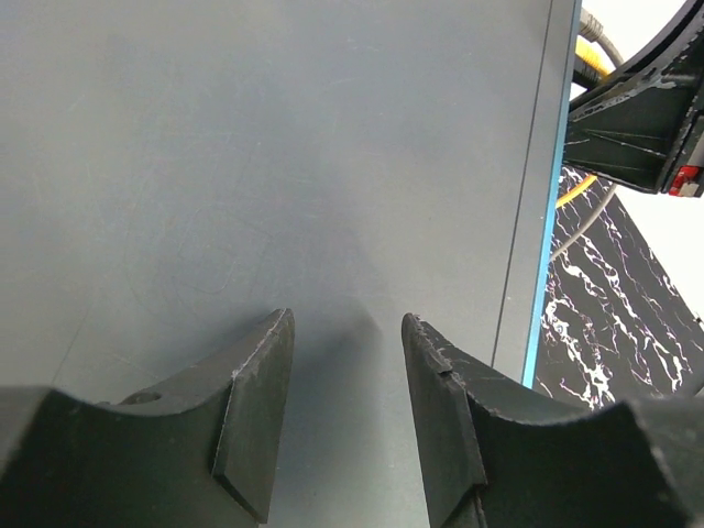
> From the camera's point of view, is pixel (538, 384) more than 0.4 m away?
Yes
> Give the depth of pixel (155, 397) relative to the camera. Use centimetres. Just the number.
7.3
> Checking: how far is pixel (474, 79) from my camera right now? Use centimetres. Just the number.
21.8
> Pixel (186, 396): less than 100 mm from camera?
Yes
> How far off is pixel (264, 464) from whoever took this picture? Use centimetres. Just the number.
10.6
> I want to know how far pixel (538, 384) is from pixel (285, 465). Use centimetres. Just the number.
50.0
